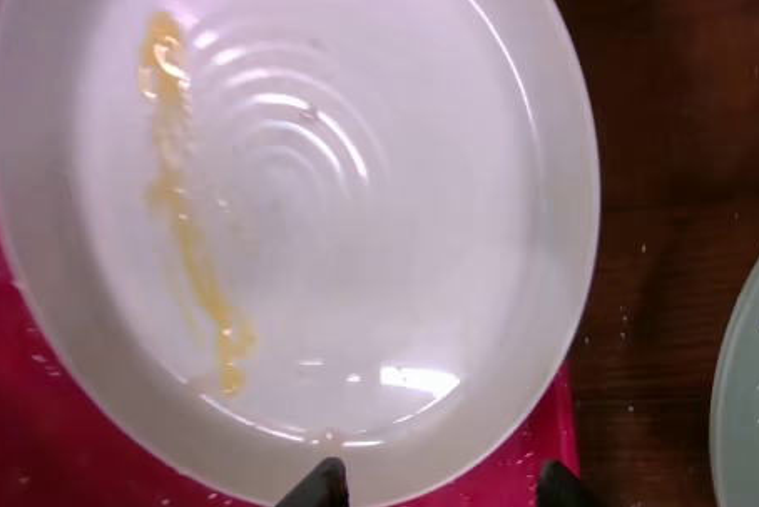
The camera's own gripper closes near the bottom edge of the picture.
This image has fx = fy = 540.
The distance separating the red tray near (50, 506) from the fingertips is 8.1 inches.
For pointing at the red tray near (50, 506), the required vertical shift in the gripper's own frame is down.
